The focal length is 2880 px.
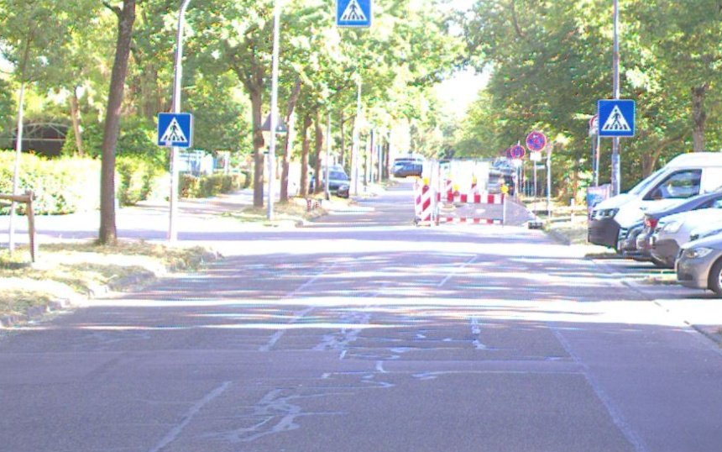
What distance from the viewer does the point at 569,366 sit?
23621 mm

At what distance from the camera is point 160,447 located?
1673cm

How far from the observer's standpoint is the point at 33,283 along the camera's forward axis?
35.6 metres

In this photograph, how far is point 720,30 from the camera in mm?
67709

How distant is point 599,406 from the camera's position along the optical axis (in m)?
19.5

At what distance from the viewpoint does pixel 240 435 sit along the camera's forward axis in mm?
17271

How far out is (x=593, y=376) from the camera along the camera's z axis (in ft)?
72.7

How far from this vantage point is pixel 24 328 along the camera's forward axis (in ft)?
97.4

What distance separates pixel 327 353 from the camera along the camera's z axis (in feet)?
82.2
